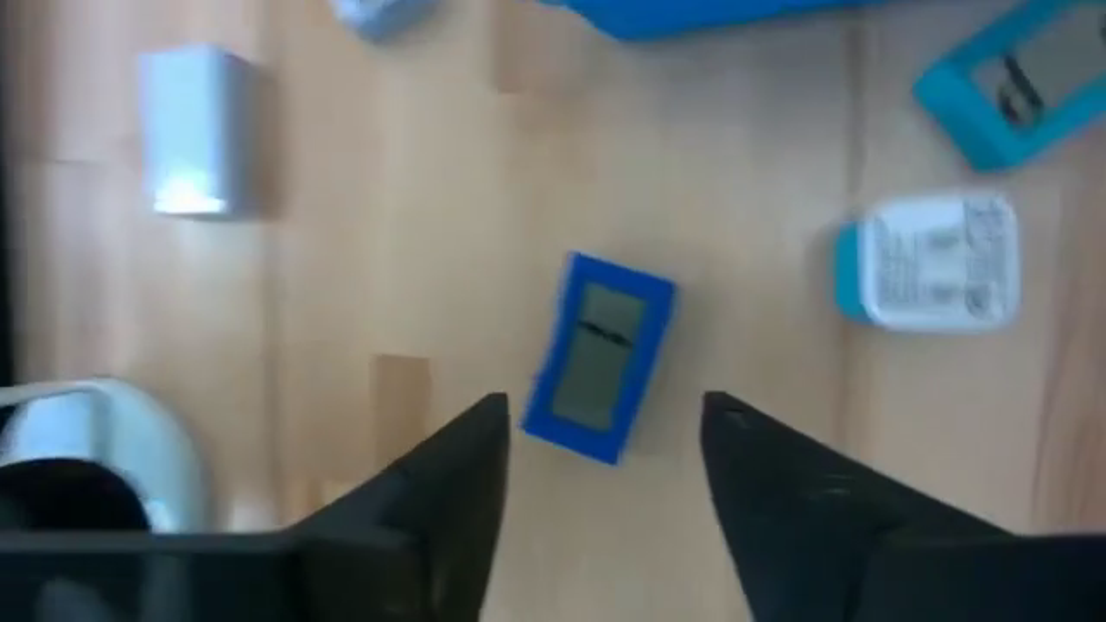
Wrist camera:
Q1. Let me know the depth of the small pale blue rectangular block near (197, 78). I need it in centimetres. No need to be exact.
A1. 21 centimetres

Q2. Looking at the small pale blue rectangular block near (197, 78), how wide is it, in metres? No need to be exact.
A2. 0.04 metres

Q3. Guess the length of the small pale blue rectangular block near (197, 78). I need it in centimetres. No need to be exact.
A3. 6 centimetres

